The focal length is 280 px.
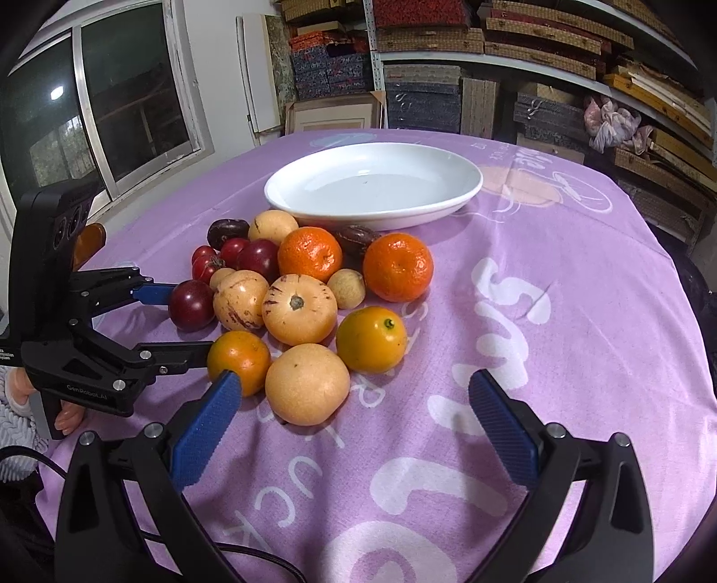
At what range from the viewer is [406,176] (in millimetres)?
349

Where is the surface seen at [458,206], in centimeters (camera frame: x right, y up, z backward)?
(9.7, 8.3, -23.5)

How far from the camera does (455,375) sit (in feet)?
0.481

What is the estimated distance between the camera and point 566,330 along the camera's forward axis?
0.510 ft

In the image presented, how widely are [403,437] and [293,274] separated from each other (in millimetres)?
118

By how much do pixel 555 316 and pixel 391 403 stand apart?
0.139m

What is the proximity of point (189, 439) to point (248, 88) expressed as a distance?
1.764 metres

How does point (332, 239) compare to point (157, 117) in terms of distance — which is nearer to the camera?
point (332, 239)

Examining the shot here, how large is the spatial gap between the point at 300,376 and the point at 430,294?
11.1 centimetres

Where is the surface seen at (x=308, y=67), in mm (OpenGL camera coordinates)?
(-285, 1421, -1260)

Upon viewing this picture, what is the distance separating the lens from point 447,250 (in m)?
0.231

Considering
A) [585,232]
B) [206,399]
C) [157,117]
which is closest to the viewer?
[206,399]

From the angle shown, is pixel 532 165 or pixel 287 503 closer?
pixel 287 503

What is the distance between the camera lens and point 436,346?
6.40 inches

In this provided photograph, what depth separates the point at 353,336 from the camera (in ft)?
0.453

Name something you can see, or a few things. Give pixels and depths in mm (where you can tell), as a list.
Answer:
- pale round fruit (307, 383): 127 mm
- window (117, 98)

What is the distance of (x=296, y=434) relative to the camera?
5.22 inches

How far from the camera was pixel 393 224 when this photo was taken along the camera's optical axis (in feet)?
0.757
